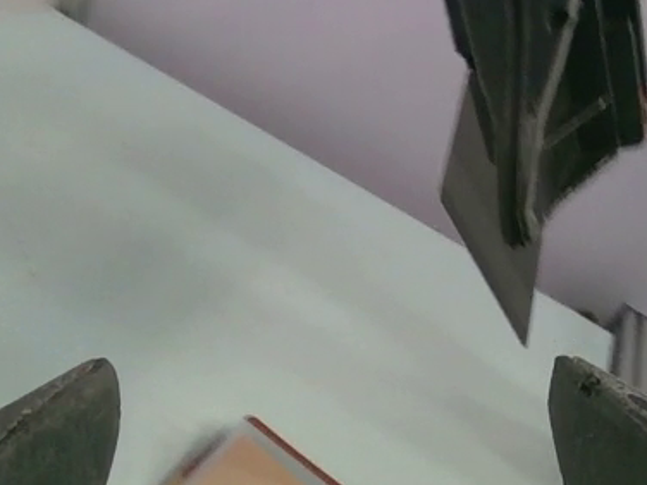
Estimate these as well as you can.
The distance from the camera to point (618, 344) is 0.719 meters.
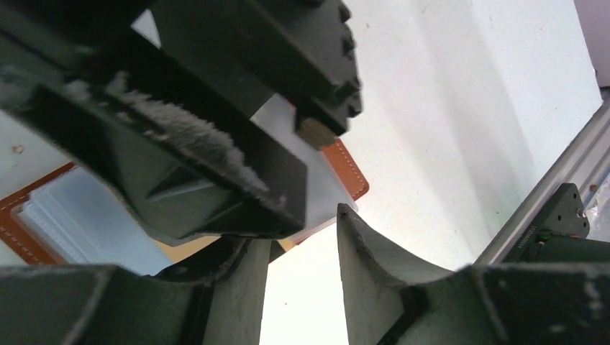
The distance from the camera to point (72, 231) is 0.136 meters.
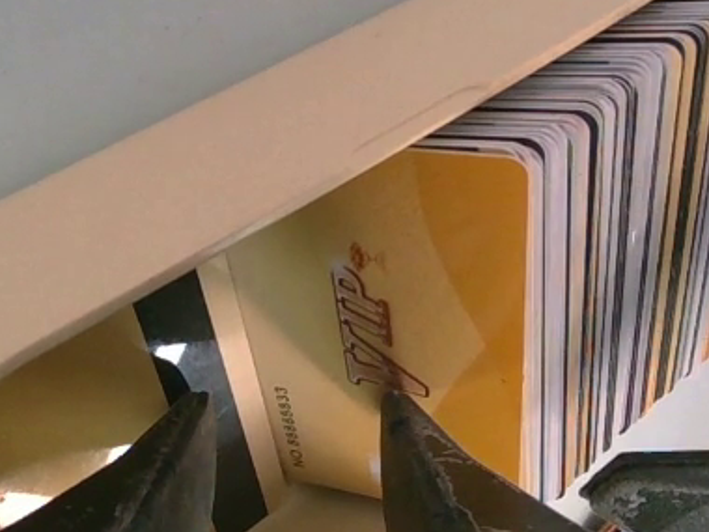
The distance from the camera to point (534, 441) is 0.150 meters.
